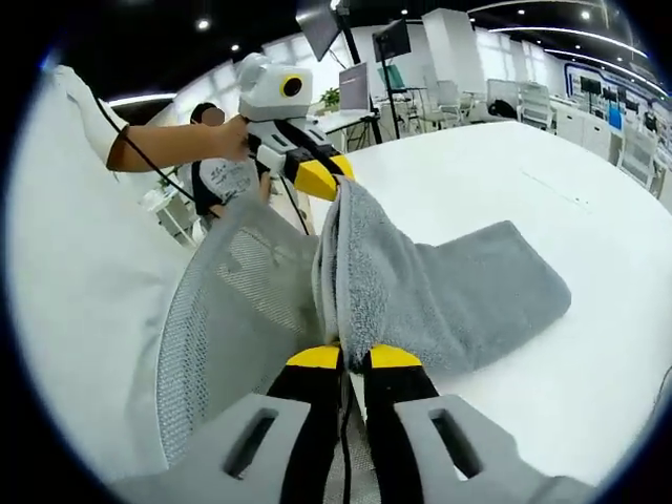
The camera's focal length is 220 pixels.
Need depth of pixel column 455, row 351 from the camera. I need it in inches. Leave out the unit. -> 7.7
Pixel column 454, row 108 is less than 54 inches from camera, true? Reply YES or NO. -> NO
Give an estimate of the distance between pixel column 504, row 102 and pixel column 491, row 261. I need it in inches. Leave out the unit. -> 105.0
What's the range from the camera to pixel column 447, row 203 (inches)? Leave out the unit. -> 16.9
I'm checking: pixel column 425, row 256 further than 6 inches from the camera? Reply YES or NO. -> YES
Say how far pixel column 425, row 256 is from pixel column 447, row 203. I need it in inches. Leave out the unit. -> 7.1
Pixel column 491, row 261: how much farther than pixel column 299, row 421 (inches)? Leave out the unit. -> 8.8
